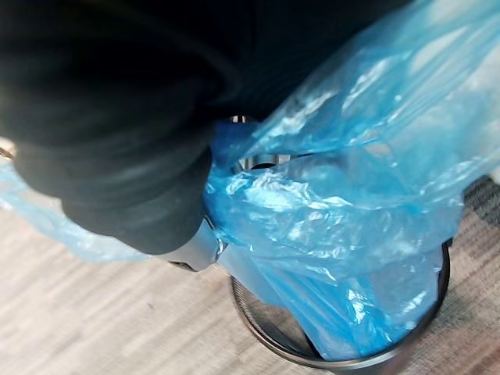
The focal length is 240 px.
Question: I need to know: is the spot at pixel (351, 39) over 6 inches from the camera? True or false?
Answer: false

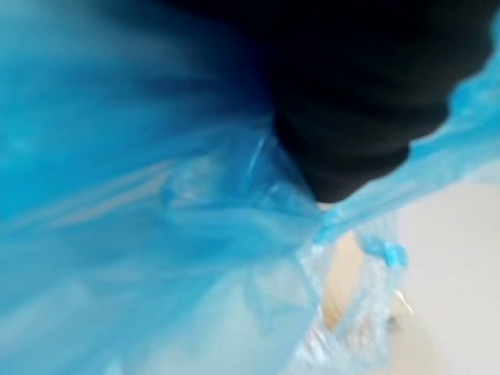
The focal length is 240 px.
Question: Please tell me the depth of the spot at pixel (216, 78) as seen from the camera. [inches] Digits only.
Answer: 3.8

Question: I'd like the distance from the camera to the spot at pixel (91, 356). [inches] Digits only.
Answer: 4.4

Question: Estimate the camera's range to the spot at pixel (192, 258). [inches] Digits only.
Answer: 5.0

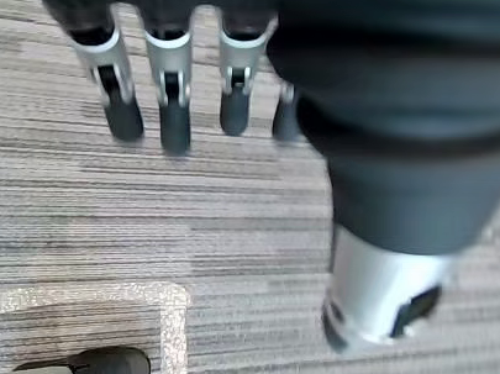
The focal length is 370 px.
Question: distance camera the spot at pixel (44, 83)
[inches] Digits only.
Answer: 23.3

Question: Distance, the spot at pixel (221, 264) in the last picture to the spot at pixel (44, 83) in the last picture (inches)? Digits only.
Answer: 16.5

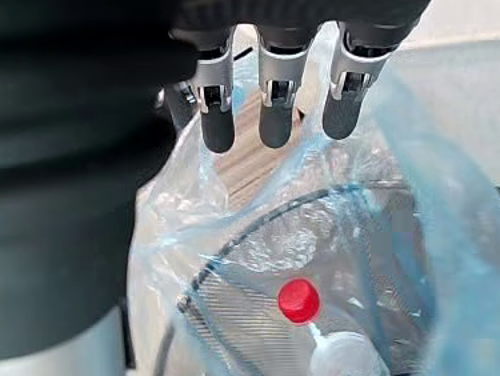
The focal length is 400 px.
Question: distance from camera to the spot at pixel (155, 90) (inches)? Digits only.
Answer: 2.4

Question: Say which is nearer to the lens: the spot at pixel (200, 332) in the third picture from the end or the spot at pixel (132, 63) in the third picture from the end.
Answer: spot at pixel (132, 63) in the third picture from the end

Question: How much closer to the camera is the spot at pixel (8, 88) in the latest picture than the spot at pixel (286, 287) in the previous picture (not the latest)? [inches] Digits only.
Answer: 23.8

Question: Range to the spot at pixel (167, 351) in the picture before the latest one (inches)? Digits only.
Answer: 21.8

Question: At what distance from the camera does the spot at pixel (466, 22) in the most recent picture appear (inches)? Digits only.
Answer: 9.8

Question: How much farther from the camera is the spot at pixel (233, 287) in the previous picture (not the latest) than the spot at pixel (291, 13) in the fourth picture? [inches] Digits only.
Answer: 21.1

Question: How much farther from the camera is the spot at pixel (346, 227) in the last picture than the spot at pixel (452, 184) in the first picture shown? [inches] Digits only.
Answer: 9.1

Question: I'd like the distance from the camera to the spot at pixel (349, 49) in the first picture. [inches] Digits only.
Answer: 3.0

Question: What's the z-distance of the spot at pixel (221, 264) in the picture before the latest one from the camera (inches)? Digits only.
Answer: 24.4

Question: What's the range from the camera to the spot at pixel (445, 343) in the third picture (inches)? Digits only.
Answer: 28.7

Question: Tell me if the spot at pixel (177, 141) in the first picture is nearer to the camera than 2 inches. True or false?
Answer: false

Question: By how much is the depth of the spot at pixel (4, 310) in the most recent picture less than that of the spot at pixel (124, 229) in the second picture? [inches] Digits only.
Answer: 2.2

